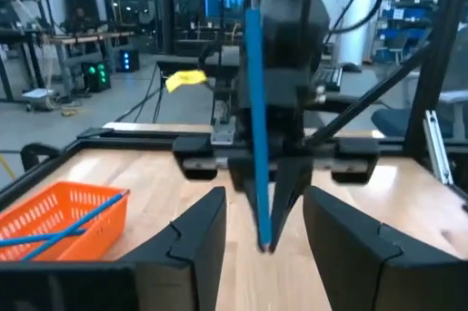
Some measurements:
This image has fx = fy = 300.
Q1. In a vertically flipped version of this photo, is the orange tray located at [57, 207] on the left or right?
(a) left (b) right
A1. (a) left

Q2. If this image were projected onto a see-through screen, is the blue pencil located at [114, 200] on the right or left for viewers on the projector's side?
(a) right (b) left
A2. (b) left

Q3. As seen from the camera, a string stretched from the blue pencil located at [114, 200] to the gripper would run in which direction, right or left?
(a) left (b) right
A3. (b) right

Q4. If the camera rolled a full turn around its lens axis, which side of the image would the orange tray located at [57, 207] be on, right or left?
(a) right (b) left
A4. (b) left

